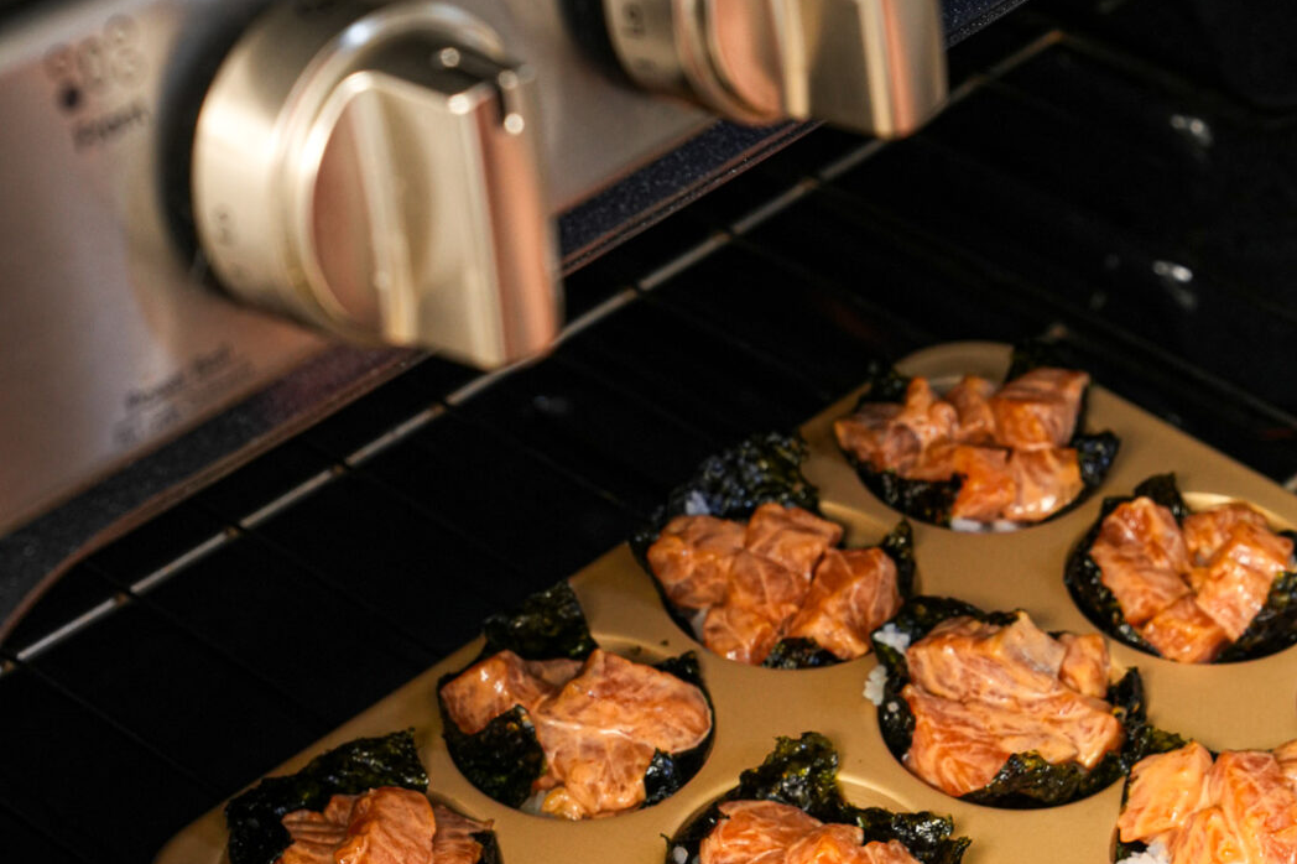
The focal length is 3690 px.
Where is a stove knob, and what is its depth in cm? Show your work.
Pixel: (379, 176)
Edge pixels: (245, 34), (545, 348)
Apparent span = √((545 - 245)² + (348 - 34)²) = 434 px
Physical span ≈ 7.2 cm
Distance = focal length × physical span / apparent span = 3690 × 7.2 / 434 = 61.2 cm
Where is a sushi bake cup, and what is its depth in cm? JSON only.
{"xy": [829, 808], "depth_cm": 92.4}
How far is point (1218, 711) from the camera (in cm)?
94.9
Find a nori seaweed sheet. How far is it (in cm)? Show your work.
Pixel: (1022, 766)
Edge pixels: (873, 649), (1121, 773)
Apparent span = √((1121 - 873)² + (773 - 649)²) = 277 px
Physical span ≈ 7.0 cm
Distance = focal length × physical span / apparent span = 3690 × 7.0 / 277 = 93.2 cm
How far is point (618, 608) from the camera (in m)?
0.976
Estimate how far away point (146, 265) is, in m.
0.620
